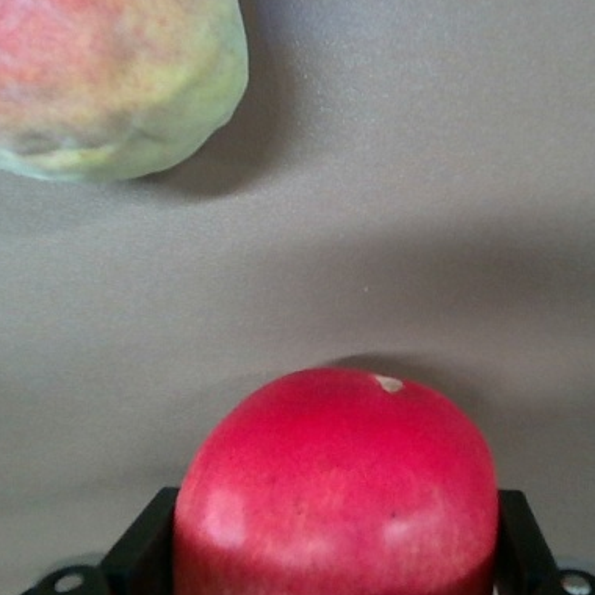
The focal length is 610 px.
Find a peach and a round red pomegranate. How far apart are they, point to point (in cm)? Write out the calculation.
Peach: at (57, 58), depth ≈ 9.8 cm
Round red pomegranate: at (335, 520), depth ≈ 11.7 cm
Offset across the image ≈ 9.3 cm
Depth offset = 11.7 − 9.8 = 1.9 cm
Straight-line distance = √(offset across the image² + depth offset²) = √(9.3² + 1.9²) = 9.5 cm
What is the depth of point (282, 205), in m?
0.167
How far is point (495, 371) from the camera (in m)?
0.174
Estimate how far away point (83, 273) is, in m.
0.171
